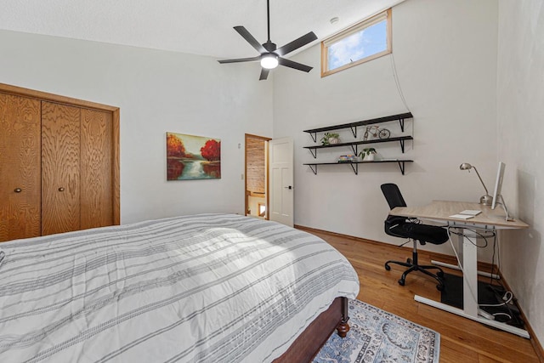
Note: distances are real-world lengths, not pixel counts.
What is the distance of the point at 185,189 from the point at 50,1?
248 cm

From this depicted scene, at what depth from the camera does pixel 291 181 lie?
15.2ft

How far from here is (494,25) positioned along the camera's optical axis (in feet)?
8.68

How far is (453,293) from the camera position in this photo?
210cm

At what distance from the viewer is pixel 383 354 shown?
1.42m

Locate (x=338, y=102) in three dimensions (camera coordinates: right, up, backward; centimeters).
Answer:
(123, 146, -401)

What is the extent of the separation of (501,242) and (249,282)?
3.13 metres

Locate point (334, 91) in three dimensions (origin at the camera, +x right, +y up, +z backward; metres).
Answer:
(1.17, 1.68, -4.06)

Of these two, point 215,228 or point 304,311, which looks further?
point 215,228

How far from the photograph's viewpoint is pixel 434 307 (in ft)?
6.31

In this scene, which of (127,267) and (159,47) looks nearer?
(127,267)

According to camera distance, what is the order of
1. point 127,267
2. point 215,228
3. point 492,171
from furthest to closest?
point 492,171
point 215,228
point 127,267

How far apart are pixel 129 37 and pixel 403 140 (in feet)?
13.2

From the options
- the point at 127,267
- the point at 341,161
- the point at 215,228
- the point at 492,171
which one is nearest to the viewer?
the point at 127,267

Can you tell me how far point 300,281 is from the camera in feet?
3.54

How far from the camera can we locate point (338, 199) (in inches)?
159

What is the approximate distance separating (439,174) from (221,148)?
3481mm

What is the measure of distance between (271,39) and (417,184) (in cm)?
316

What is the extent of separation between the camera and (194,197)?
3725mm

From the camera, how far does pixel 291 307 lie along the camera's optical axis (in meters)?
0.97

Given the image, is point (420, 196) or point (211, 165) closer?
point (420, 196)

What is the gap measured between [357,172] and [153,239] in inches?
129

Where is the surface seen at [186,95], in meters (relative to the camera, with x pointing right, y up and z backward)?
(-1.41, 1.42, -3.60)
